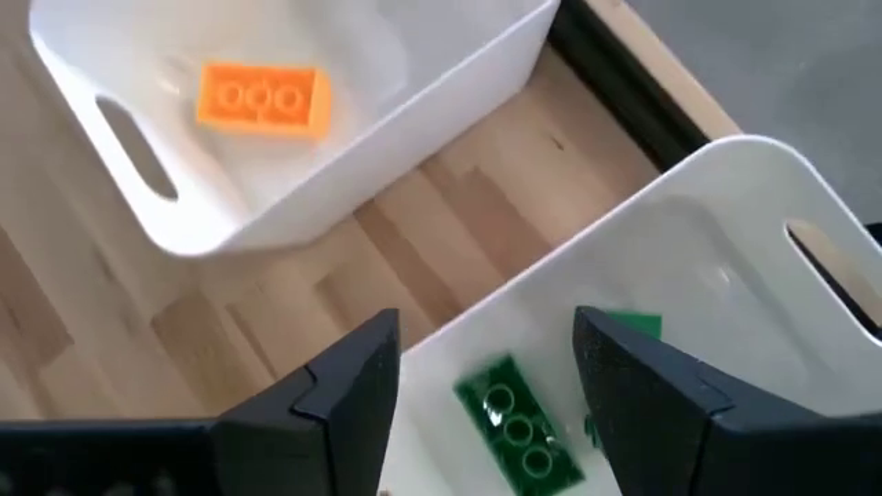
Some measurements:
Quick check: how far is the green block at x=534, y=460 from the orange block at x=258, y=98? No need to be exact. 23 centimeters.
How much is the width of the orange block at x=258, y=98? No need to be exact. 3 centimeters.
What's the end-to-end length of the orange block at x=258, y=98? No need to be exact. 7 centimeters.
